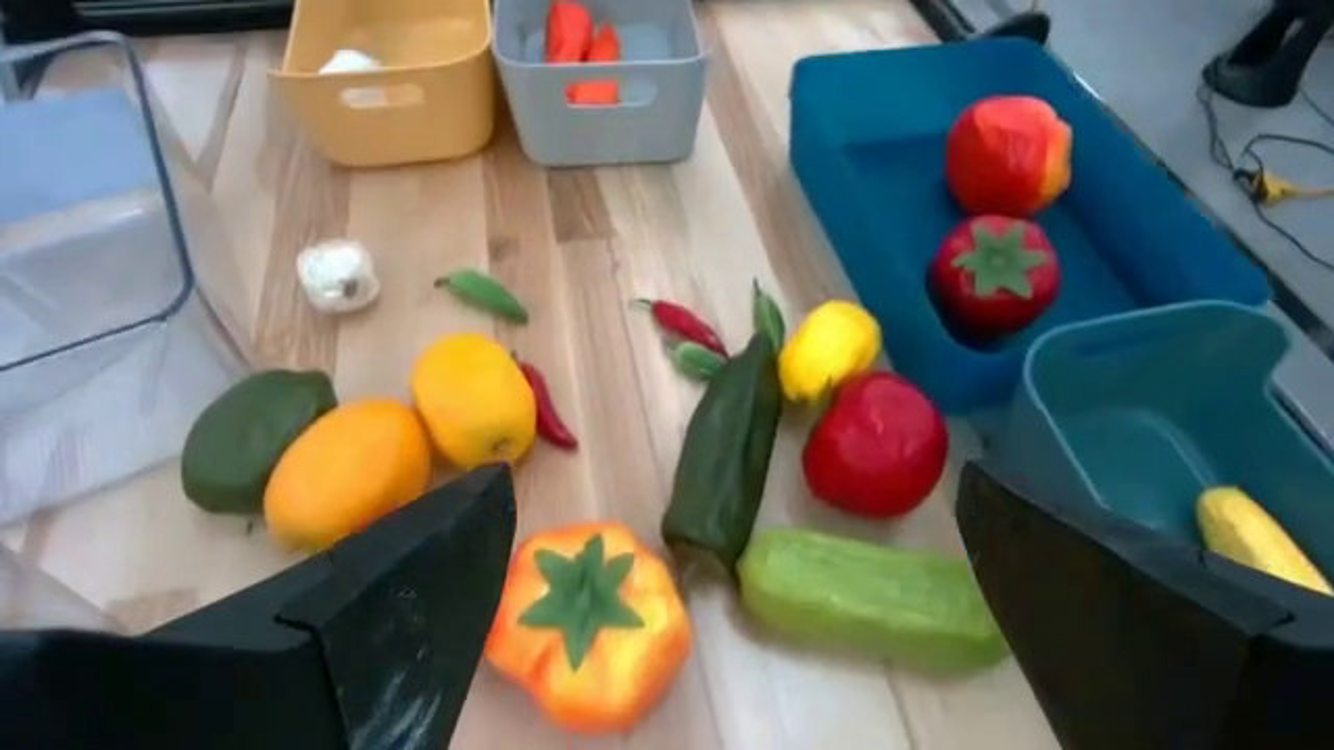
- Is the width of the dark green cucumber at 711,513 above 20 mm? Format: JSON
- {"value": true}
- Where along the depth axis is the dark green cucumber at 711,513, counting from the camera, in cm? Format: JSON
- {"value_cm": 30.3}
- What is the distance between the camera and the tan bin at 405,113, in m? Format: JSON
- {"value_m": 0.439}
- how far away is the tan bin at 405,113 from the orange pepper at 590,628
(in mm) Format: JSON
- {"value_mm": 357}
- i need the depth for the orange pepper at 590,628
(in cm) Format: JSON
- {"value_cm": 24.4}
